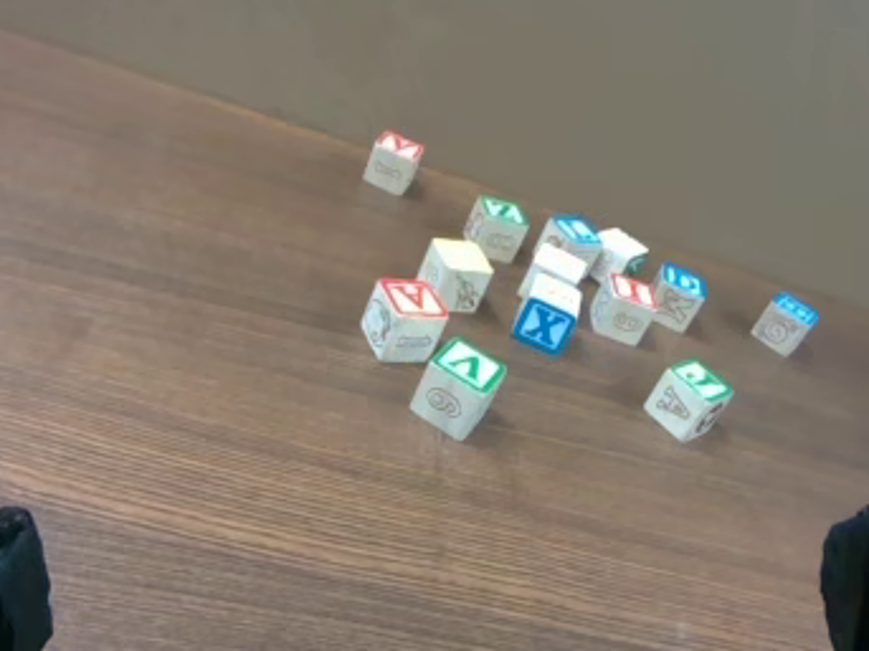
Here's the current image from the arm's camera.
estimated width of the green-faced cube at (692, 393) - 1.5 inches
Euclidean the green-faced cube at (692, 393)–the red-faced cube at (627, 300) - 3.1 inches
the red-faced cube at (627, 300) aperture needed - 1.5 inches
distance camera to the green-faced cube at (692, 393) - 17.3 inches
